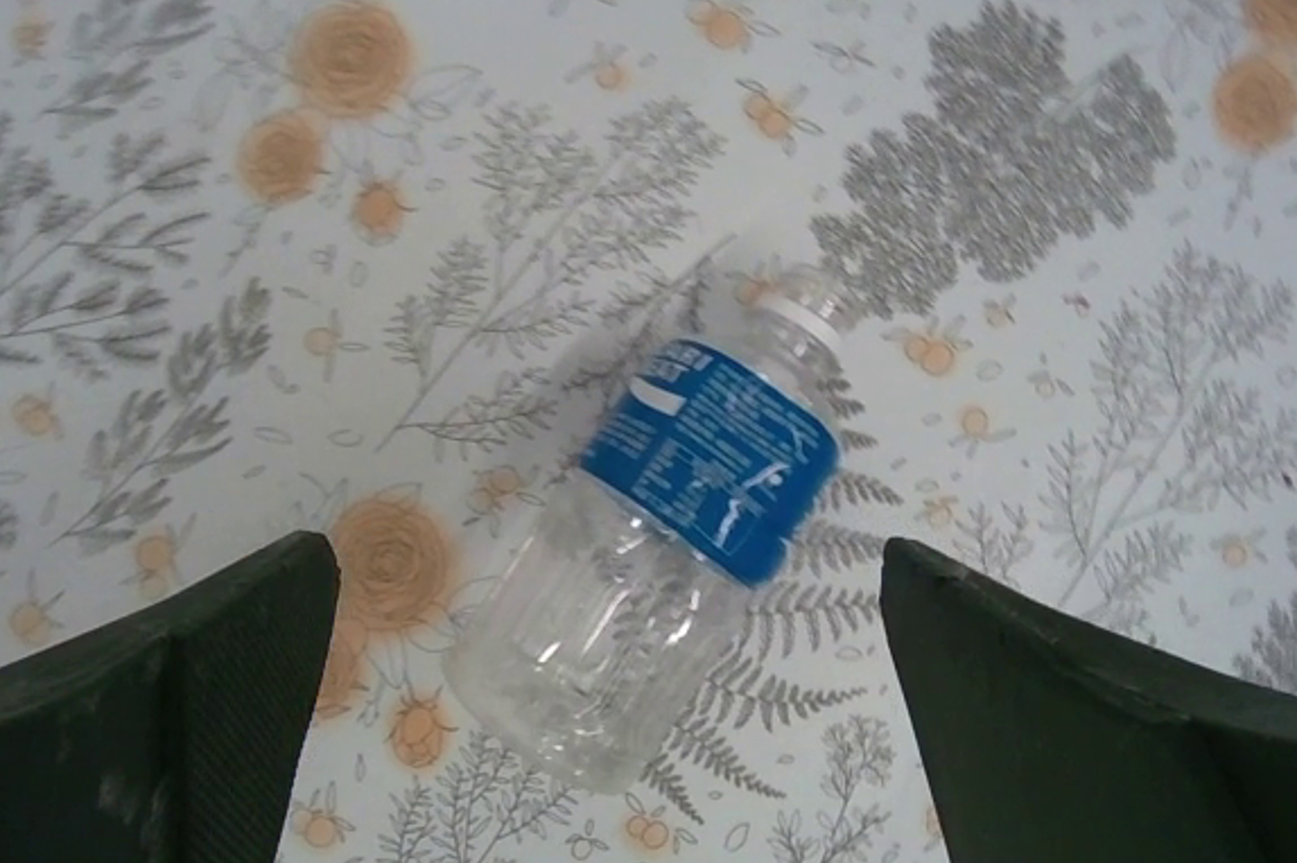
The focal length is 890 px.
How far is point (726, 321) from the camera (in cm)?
29.7
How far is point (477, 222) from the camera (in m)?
0.299
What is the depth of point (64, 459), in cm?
29.6
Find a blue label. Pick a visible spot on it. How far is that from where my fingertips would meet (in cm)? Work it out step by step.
Where the fingertips would meet: at (604, 554), depth ≈ 14.9 cm
Blue label: at (708, 452), depth ≈ 23.3 cm
Forward = object depth - fingertip depth = 23.3 - 14.9 = 8.4 cm
Right of the fingertips ≈ 2.8 cm
Down from the fingertips ≈ -1.6 cm
Total distance = √(forward² + right² + down²) = √(8.4² + 2.8² + (-1.6)²) = 9.0 cm
